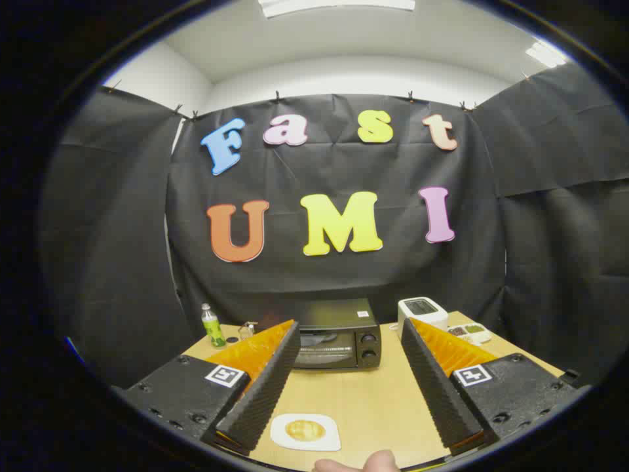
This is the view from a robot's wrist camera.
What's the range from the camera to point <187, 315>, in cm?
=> 91.8 cm
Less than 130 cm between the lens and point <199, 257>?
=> Yes
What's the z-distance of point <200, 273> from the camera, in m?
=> 0.927 m
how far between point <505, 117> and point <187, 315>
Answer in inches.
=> 84.2 in
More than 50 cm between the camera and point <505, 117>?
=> Yes
